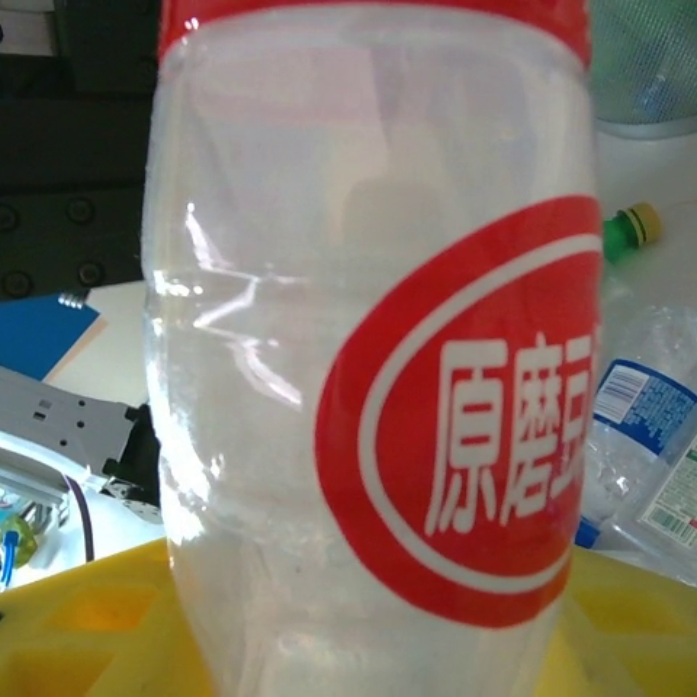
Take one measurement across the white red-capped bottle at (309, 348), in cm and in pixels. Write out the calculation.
Physical span: about 4.7 cm
Endpoints: (148, 348), (594, 348)
Span in the image = 594 - 148 = 446 px
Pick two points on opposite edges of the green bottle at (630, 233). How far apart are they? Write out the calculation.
Physical span: about 3.2 cm
Endpoints: (618, 211), (638, 248)
Span in the image = sqrt((638 - 618)^2 + (248 - 211)^2) = 42 px
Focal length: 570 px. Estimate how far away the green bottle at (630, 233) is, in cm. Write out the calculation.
Distance from the camera = focal length * physical span / span in the image = 570 * 3.2 / 42 = 43.4 cm
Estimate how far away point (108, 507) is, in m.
0.727
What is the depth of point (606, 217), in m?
0.479
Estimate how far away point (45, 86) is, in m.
0.128
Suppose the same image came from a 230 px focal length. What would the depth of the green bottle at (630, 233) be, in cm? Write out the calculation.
Distance from the camera = focal length * physical span / span in the image = 230 * 3.2 / 42 = 17.5 cm
